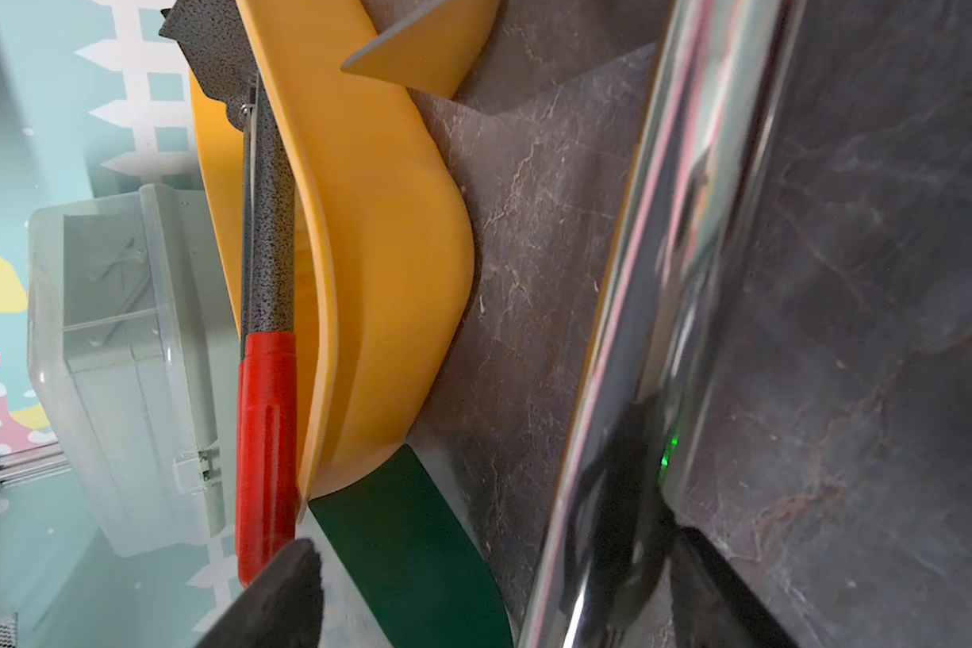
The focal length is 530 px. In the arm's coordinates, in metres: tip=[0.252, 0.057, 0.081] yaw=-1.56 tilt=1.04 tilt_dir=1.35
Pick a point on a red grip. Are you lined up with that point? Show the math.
Red grip: at (267, 374)
Spot straight below the gripper: (542, 554)
Gap right in the picture ≈ -0.201 m
Gap up in the picture ≈ -0.042 m (measured in the arm's xy plane; from this camera angle, the point appears above the landing spot)
Picture right, in the arm's axes = (cos(yaw), sin(yaw)) = (cos(-1.56), sin(-1.56)) = (0.011, -1.000)
Picture up, in the arm's axes = (-sin(yaw), cos(yaw)) = (1.000, 0.011)
Move = gap right · picture right + gap up · picture up = -0.201 · (0.011, -1.000) + (-0.042) · (1.000, 0.011) = (-0.044, 0.201) m
Target = tip + move = (0.252, 0.057) + (-0.044, 0.201) = (0.208, 0.258) m
Distance to move = √((-0.044)² + 0.201²) = 0.206 m
Lined up (within 0.02 m)? 0.206 ≥ 0.02, so no
